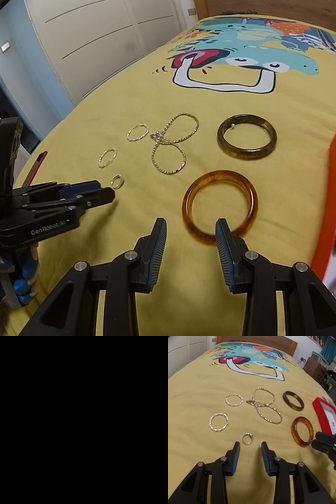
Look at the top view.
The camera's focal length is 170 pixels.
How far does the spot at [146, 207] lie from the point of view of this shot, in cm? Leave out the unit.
19.0
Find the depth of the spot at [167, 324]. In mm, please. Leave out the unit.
109
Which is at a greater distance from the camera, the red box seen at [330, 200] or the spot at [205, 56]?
spot at [205, 56]
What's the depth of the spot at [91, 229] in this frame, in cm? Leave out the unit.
20.1
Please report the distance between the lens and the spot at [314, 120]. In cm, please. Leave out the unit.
17.1
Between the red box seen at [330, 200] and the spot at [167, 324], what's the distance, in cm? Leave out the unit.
19.5
